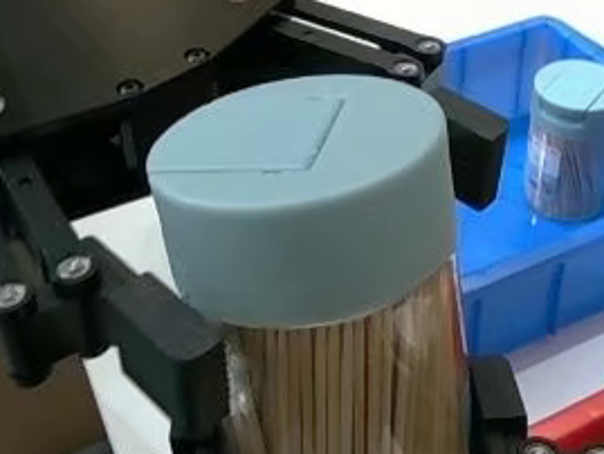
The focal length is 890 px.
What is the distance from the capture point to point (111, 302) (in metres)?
0.129

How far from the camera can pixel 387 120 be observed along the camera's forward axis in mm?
133

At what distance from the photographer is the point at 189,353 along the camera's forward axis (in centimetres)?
13.2

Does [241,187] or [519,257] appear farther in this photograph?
[519,257]

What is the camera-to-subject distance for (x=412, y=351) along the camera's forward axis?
133mm

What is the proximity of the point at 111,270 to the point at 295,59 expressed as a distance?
0.075m

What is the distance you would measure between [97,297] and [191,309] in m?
0.015

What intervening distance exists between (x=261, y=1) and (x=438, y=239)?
0.268ft

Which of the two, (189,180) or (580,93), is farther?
(580,93)

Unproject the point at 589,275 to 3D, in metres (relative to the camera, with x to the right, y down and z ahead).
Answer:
(0.142, 0.023, 0.438)

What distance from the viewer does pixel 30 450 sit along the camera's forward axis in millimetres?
1119

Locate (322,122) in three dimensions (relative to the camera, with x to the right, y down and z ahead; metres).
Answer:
(0.003, -0.016, 0.134)

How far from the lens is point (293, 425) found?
13.7 cm

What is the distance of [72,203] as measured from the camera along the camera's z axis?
0.171 meters

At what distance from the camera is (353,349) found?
0.128 meters

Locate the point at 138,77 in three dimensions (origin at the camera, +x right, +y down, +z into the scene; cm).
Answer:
(-3.1, -2.8, 16.7)

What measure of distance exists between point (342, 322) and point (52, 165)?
0.069 meters

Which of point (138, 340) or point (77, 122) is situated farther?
point (77, 122)

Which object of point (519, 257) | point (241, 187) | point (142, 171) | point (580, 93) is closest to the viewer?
point (241, 187)

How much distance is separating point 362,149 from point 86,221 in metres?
0.431

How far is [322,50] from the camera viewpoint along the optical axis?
18.5 cm

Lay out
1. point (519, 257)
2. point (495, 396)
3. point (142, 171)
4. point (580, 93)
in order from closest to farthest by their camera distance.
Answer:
1. point (495, 396)
2. point (142, 171)
3. point (519, 257)
4. point (580, 93)

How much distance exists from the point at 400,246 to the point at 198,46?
72 mm
